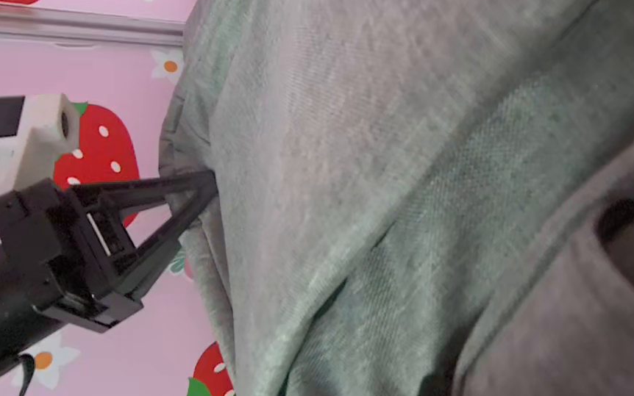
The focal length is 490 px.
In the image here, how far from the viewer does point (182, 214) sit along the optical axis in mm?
352

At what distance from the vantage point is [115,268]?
0.336 m

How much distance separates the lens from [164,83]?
856 mm

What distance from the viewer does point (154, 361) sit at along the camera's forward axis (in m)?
0.794

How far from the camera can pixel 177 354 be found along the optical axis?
806mm

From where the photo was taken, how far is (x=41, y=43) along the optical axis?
2.630 ft

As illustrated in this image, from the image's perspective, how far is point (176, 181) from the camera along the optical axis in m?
0.348

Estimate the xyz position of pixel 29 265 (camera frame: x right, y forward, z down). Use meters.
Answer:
(-0.141, 0.317, 0.029)

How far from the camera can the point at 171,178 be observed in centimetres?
35.3

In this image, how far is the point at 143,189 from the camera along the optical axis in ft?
1.117

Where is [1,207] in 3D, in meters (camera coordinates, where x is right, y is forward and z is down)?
(-0.151, 0.309, 0.001)
